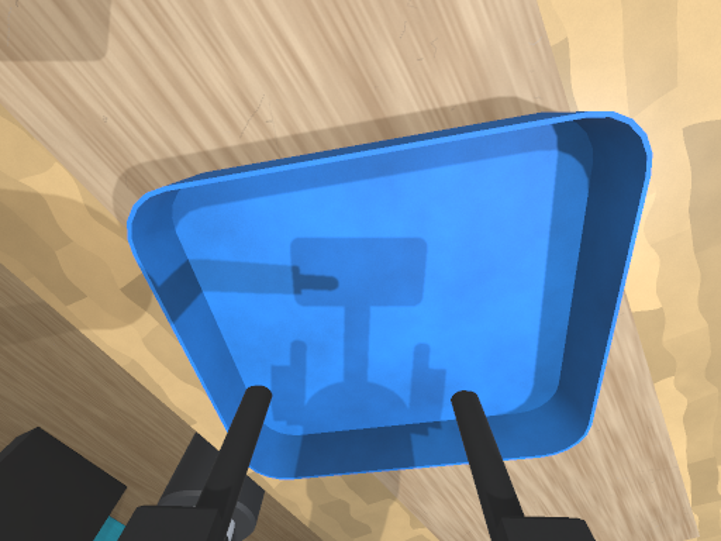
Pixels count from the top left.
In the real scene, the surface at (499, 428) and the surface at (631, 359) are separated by 10.3cm, point to point.
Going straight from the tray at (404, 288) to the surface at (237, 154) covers 11.9cm.
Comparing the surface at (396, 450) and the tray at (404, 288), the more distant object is the surface at (396, 450).
